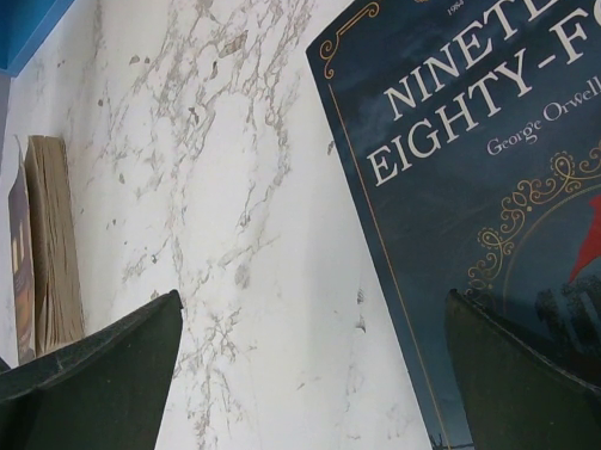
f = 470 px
The navy Nineteen Eighty-Four at pixel [537, 192] nearer to the lens than point [218, 44]? Write 1 for yes and 0 for no.
Answer:
1
Point [99, 272] nearer to the lens than point [143, 290]? Write 1 for yes and 0 for no.
Answer:
0
Point [191, 68] nearer to the lens than point [397, 5]? Write 1 for yes and 0 for no.
Answer:
0
